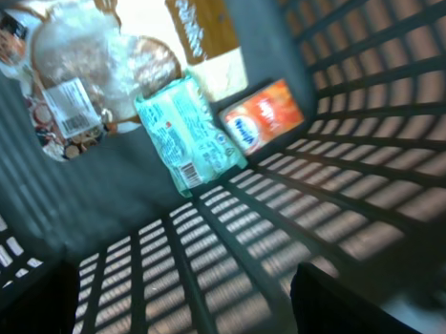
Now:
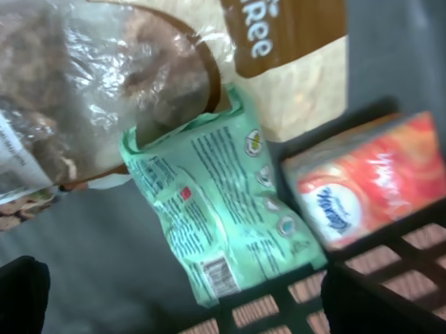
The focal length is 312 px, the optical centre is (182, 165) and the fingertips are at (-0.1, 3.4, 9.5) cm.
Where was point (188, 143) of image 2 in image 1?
[168, 95]
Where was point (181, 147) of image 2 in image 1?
[165, 97]
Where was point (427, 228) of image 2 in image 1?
[299, 142]
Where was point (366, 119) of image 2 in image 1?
[257, 89]
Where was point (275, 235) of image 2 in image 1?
[215, 144]
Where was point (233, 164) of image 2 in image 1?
[190, 106]
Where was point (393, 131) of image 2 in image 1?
[266, 88]
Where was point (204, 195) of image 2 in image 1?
[178, 125]
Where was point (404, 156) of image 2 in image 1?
[273, 99]
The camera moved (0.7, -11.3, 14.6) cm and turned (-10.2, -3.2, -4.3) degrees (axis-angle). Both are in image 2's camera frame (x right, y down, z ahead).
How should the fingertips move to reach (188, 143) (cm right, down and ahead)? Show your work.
In image 1: (168, 95)
Lens distortion: small
With the camera's turn undone = (168, 95) rotated by (10.2, 3.2, 4.3) degrees = (193, 33)
Parallax in y = 33 - 143 = -110 px
Pixels from centre = 33 - 165 = -132 px
Depth = (focal length * move down - pixels from centre * move ahead) / parallax = (312 * (-11.3) - (-132) * 14.6) / (-110) = (-3525.6 - (-1927.2)) / (-110) = -1598.4 / (-110) = 14.5 cm
Right of the camera = (x - centre x) * depth / focal length = (188 - 182) * 14.5 / 312 = 0.3 cm
Down from the camera = (y - centre y) * depth / focal length = (143 - 165) * 14.5 / 312 = -1.0 cm
Offset = (right, down, depth) - fingertips = (0.3, -1.0, 14.5) - (-0.1, 3.4, 9.5) = (0.4, -4.4, 5.0) cm
Would the fingertips close on that exact spot? no
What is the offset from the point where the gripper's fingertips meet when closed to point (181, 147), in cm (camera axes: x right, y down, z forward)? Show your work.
In image 1: (165, 97)
Lens distortion: small
With the camera's turn undone = (165, 97) rotated by (10.2, 3.2, 4.3) degrees = (190, 35)
Parallax in y = 35 - 147 = -112 px
Pixels from centre = 35 - 165 = -130 px
Depth = (focal length * move down - pixels from centre * move ahead) / parallax = (312 * (-11.3) - (-130) * 14.6) / (-112) = (-3525.6 - (-1898)) / (-112) = -1627.6 / (-112) = 14.5 cm
Right of the camera = (x - centre x) * depth / focal length = (181 - 182) * 14.5 / 312 = 0.0 cm
Down from the camera = (y - centre y) * depth / focal length = (147 - 165) * 14.5 / 312 = -0.8 cm
Offset = (right, down, depth) - fingertips = (0.0, -0.8, 14.5) - (-0.1, 3.4, 9.5) = (0.1, -4.2, 5.0) cm
Would the fingertips close on that exact spot? no
